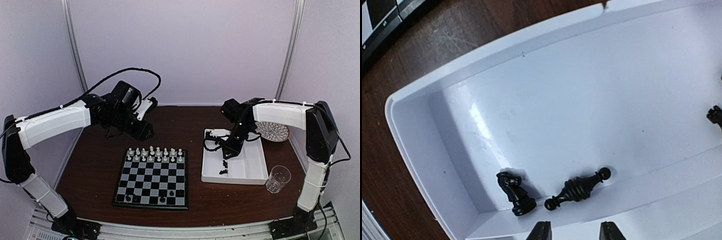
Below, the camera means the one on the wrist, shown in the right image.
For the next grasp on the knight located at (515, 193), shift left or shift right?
left
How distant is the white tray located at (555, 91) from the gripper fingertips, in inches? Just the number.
3.1
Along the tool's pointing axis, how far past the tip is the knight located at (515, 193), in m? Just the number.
0.042
